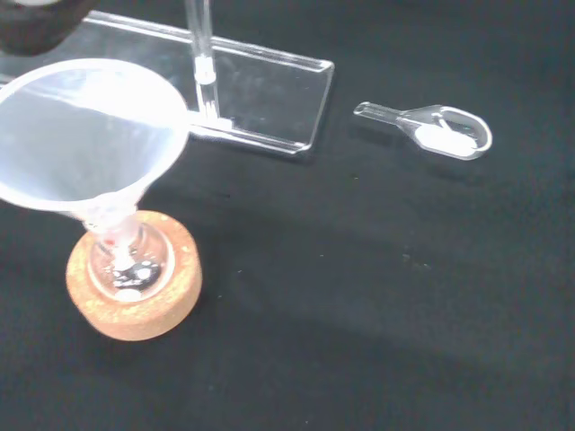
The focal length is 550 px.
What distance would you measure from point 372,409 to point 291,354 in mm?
59

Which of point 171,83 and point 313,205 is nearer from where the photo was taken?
point 313,205

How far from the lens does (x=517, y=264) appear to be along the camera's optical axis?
15.31 inches

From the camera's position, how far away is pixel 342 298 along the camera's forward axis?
0.370 metres

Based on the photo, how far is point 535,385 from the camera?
34.7cm

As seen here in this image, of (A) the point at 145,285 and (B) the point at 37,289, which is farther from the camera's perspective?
(B) the point at 37,289

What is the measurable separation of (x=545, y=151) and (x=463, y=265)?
131 mm

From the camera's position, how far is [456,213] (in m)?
0.408

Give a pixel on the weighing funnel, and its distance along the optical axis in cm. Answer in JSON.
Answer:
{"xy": [440, 130], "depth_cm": 43.7}

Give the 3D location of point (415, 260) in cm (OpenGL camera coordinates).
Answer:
(8.8, -3.1, -38.7)

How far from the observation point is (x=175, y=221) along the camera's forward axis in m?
0.362

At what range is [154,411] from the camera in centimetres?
32.8

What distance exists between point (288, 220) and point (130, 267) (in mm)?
122

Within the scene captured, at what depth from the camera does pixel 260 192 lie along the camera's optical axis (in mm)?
409

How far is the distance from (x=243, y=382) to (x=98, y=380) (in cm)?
8.8

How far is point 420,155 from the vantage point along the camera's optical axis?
43.3 cm

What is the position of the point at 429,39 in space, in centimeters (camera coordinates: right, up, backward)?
(12.6, 16.0, -50.0)
